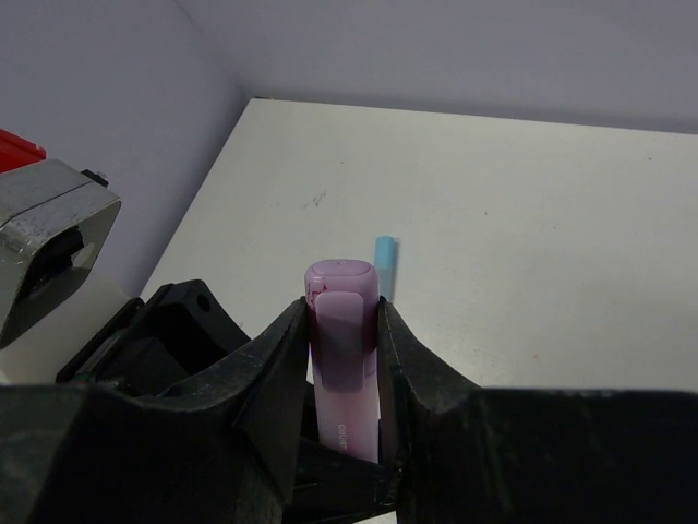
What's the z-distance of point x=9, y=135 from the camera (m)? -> 0.135 meters.
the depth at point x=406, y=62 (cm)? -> 57.5 centimeters.
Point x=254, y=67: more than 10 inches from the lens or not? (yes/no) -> Yes.
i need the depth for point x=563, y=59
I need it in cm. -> 47.2 centimeters.
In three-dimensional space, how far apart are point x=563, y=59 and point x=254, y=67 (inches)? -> 19.5 inches.
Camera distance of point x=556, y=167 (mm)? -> 522 millimeters.
